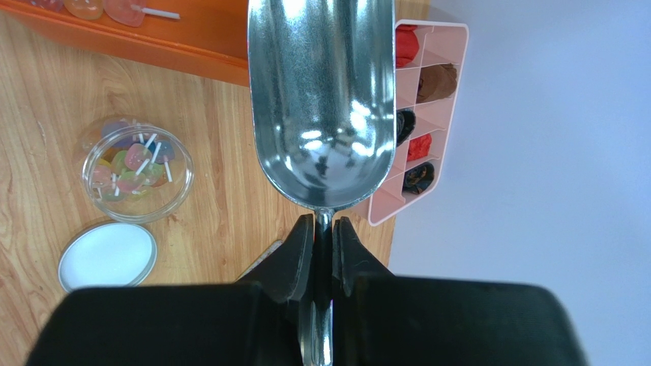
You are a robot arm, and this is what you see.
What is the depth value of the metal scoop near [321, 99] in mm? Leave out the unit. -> 123
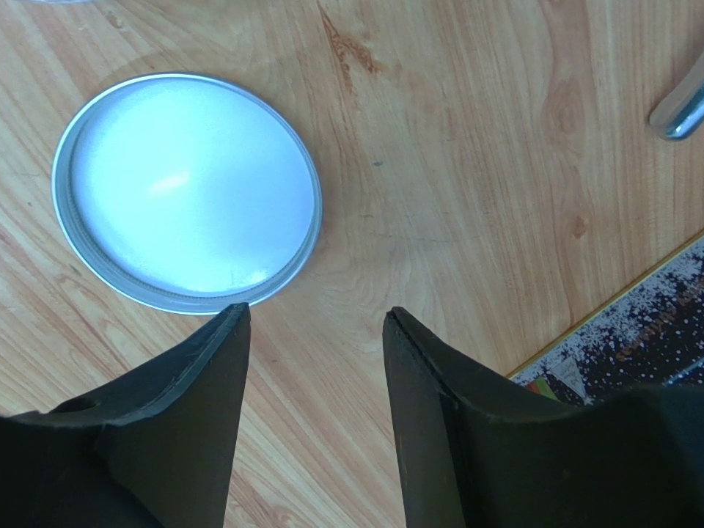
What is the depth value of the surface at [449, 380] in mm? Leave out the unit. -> 87
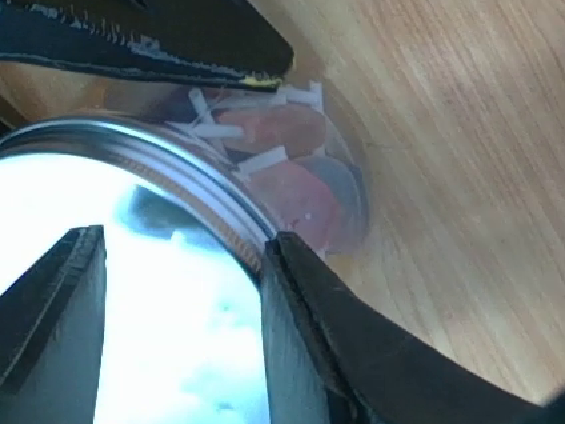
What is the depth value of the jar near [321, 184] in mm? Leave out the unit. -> 189
